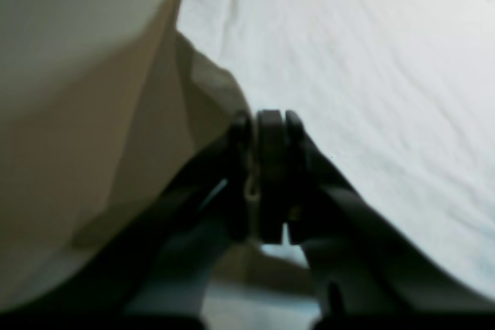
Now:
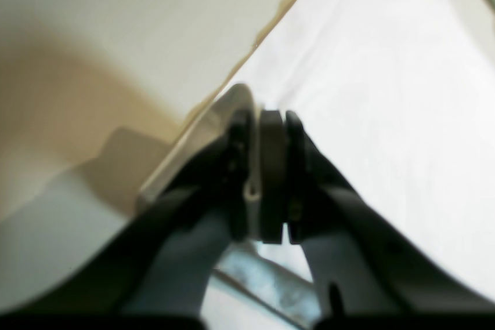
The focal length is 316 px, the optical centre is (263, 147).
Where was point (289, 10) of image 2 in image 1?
out of view
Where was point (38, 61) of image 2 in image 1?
out of view
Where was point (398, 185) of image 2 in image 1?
out of view
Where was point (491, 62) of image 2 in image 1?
out of view
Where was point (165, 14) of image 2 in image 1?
out of view
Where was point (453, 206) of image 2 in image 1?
[399, 7]
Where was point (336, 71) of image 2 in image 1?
out of view
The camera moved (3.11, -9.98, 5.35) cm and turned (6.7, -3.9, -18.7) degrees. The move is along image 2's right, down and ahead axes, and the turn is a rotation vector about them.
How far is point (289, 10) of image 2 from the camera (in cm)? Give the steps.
In image 1: out of view, so can't triangulate
Estimated depth ≈ 22.4 cm
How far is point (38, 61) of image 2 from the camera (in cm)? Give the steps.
In image 1: out of view, so can't triangulate
Estimated depth ≈ 13.6 cm
